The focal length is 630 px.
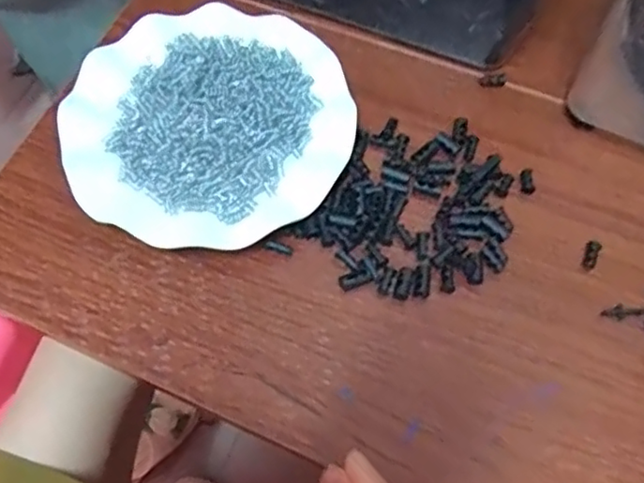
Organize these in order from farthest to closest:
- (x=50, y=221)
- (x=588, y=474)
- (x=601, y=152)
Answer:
(x=601, y=152)
(x=50, y=221)
(x=588, y=474)

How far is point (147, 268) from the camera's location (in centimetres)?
37.5

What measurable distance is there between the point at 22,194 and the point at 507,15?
0.332 meters

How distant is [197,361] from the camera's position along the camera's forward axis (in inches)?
13.84

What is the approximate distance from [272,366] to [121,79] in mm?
216

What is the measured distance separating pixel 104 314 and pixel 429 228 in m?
0.203

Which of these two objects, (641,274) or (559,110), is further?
(559,110)

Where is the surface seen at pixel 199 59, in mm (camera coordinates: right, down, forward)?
(-84, -123, 418)

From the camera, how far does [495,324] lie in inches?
14.63

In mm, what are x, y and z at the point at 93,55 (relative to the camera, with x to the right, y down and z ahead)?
(-154, -124, 408)

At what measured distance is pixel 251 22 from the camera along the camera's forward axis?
0.431 m

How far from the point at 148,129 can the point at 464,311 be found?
0.226 metres

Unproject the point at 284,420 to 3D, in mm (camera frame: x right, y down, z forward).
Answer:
(-21, 97, 341)

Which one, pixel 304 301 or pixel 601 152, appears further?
pixel 601 152

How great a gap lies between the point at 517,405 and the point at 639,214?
15.0 cm

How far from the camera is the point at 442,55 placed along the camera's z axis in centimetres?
44.5

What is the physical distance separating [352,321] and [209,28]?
0.225 m

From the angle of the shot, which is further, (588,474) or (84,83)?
(84,83)

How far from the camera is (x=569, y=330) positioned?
0.374 m

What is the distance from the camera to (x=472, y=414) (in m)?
0.350

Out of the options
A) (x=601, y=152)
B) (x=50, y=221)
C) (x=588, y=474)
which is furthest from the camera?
(x=601, y=152)

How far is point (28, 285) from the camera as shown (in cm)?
36.3

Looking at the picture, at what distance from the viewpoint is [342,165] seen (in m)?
0.389
